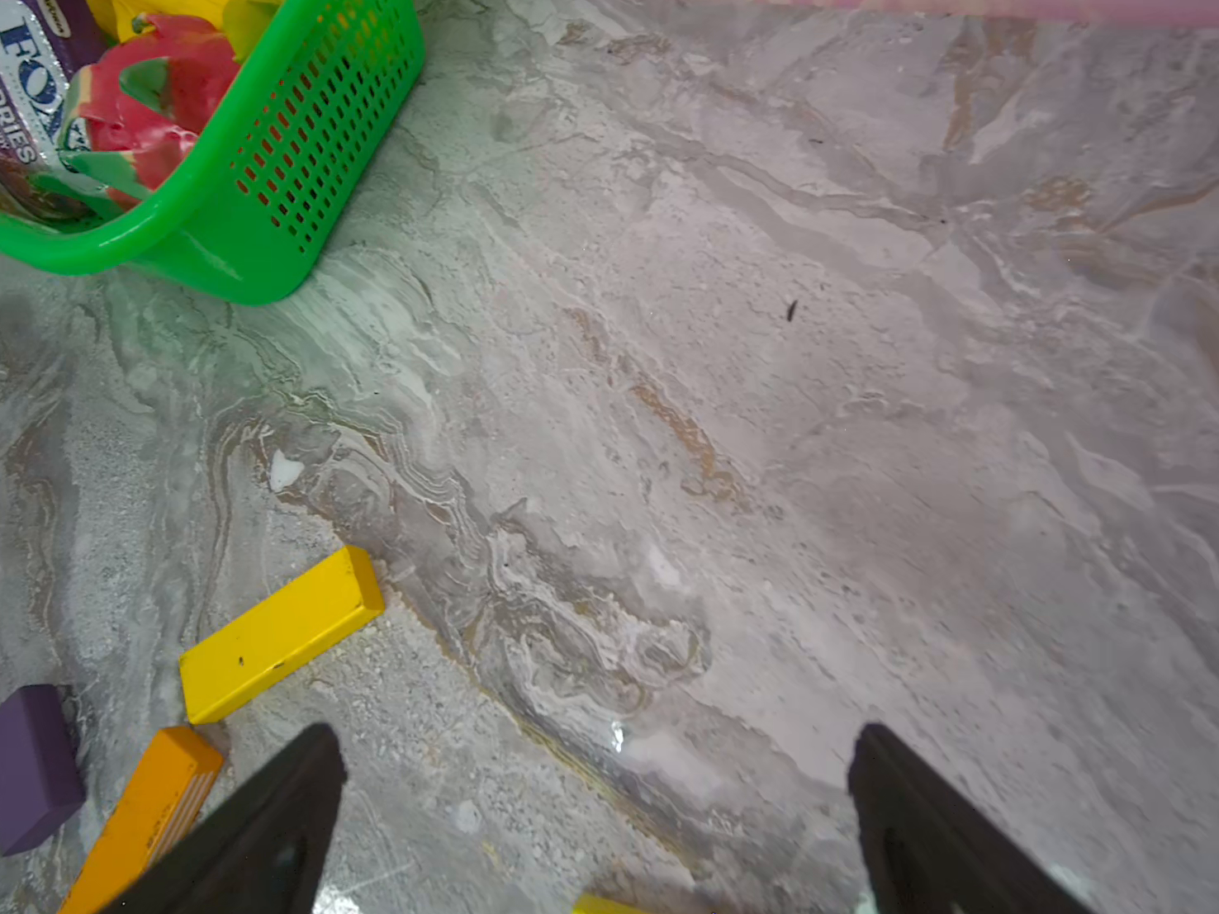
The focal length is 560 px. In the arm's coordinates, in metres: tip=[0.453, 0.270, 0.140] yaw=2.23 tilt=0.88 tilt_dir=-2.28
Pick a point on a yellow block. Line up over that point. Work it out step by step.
Yellow block: pixel (332, 600)
Spot straight below the gripper: (669, 720)
Gap right in the picture ~ -0.140 m
Gap up in the picture ~ 0.041 m
Picture right, in the arm's axes = (cos(yaw), sin(yaw)) = (cos(2.23), sin(2.23)) = (-0.612, 0.790)
Picture up, in the arm's axes = (-sin(yaw), cos(yaw)) = (-0.790, -0.612)
Move = gap right * picture right + gap up * picture up = -0.140 * (-0.612, 0.790) + 0.041 * (-0.790, -0.612) = (0.053, -0.136) m
Goal = tip + move = (0.453, 0.270) + (0.053, -0.136) = (0.506, 0.134) m
Distance to move = sqrt(0.053**2 + (-0.136)**2) = 0.146 m
Lined up already (within 0.02 m)? 0.146 >= 0.02, so no
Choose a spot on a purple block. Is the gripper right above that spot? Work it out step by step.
Purple block: pixel (23, 741)
Spot straight below the gripper: (669, 720)
Gap right in the picture ~ -0.295 m
Gap up in the picture ~ -0.013 m
Picture right, in the arm's axes = (cos(yaw), sin(yaw)) = (cos(2.23), sin(2.23)) = (-0.612, 0.790)
Picture up, in the arm's axes = (-sin(yaw), cos(yaw)) = (-0.790, -0.612)
Move = gap right * picture right + gap up * picture up = -0.295 * (-0.612, 0.790) + (-0.013) * (-0.790, -0.612) = (0.191, -0.225) m
Goal = tip + move = (0.453, 0.270) + (0.191, -0.225) = (0.644, 0.045) m
Distance to move = sqrt(0.191**2 + (-0.225)**2) = 0.295 m
Lined up (within 0.02 m)? 0.295 >= 0.02, so no
